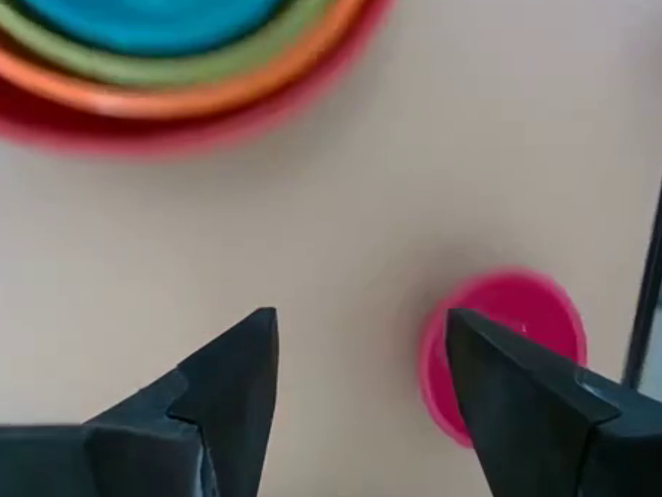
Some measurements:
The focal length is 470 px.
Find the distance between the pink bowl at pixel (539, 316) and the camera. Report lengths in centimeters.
31.6cm from the camera.

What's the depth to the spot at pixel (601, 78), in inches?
Around 15.0in.

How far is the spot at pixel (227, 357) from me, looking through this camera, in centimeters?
It's about 7.9cm away.

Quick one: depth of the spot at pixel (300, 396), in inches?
Approximately 12.8in.

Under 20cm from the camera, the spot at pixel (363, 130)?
no

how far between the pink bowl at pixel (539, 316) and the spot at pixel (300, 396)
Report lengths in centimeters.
Straight line: 16.9cm.

